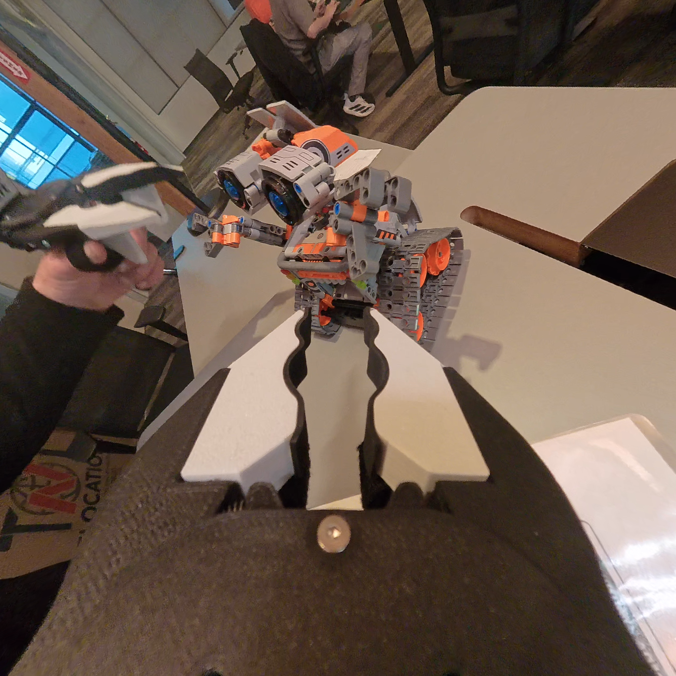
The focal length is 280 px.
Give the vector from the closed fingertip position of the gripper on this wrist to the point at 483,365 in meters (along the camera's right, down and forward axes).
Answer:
(0.120, 0.038, 0.083)

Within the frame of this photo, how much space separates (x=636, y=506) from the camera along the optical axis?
159mm

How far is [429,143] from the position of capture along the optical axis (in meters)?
0.397

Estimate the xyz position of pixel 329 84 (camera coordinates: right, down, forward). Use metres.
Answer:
(-0.071, -2.091, 2.341)

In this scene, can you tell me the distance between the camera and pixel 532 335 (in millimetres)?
225

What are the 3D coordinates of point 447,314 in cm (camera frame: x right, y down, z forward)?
(10.5, -2.3, 27.3)

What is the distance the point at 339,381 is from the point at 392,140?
2524 millimetres

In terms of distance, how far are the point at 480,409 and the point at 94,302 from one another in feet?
1.306

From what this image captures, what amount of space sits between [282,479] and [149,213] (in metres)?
0.256

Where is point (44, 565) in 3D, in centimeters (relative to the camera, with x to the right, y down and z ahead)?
(-147.0, 113.9, 142.1)

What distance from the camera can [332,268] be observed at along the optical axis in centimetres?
21.5

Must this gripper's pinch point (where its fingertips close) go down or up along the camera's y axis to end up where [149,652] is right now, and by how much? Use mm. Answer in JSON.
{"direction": "down", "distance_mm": 56}

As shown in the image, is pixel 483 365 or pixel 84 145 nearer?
pixel 483 365

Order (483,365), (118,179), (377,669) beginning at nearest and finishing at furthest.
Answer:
(377,669)
(483,365)
(118,179)

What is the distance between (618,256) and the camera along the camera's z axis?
216 mm

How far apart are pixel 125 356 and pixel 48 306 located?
48.78 inches

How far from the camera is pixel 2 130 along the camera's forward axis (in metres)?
3.749

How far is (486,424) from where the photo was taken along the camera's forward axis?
7.5cm

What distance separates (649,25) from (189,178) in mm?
5556

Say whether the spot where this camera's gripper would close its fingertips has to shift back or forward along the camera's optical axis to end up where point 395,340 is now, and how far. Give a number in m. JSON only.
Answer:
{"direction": "back", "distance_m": 0.046}

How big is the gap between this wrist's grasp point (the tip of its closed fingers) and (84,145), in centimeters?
635.3

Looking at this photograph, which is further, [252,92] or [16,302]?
[252,92]

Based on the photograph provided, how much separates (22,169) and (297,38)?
449.8cm

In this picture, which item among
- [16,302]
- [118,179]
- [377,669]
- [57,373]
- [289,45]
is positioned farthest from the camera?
[289,45]

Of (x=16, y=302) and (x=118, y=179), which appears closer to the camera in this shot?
(x=118, y=179)

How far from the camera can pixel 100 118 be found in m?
0.921

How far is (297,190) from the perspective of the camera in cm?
16.2
